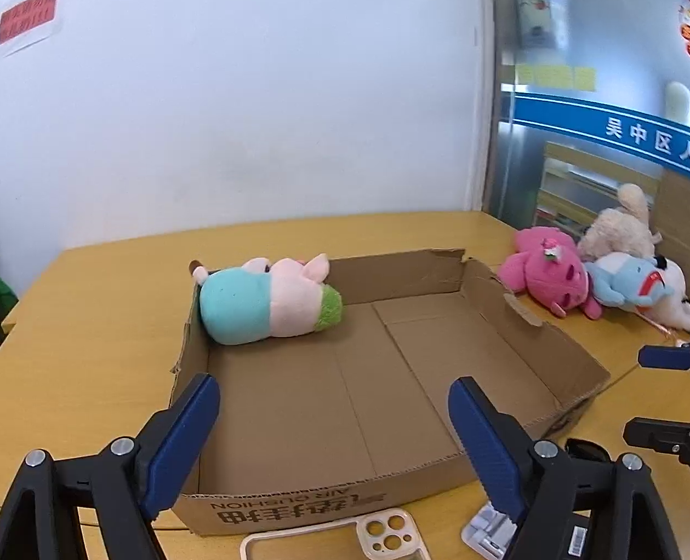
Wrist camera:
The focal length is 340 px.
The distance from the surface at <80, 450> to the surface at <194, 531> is 17.8 centimeters.
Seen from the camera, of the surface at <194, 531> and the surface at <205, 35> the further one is the surface at <205, 35>.
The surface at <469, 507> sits 24.7 centimeters from the camera.
